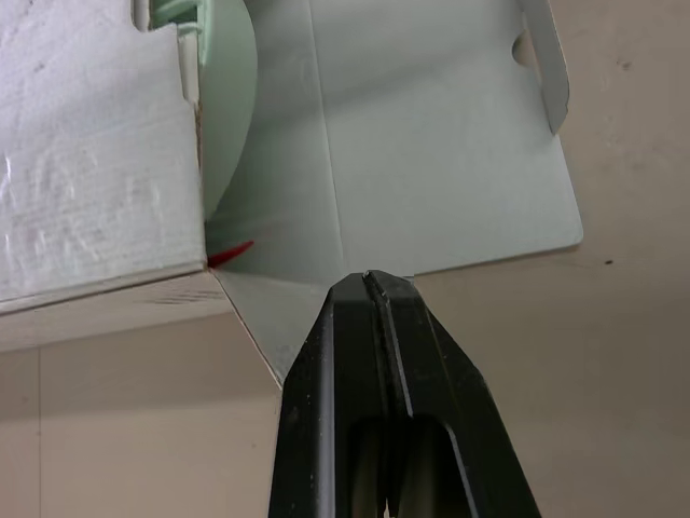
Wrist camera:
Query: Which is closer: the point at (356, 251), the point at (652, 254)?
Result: The point at (652, 254)
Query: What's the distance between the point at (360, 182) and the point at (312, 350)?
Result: 10.7 centimeters
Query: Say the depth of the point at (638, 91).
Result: 13.5 centimeters
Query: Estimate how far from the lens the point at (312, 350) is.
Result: 6.8 centimeters
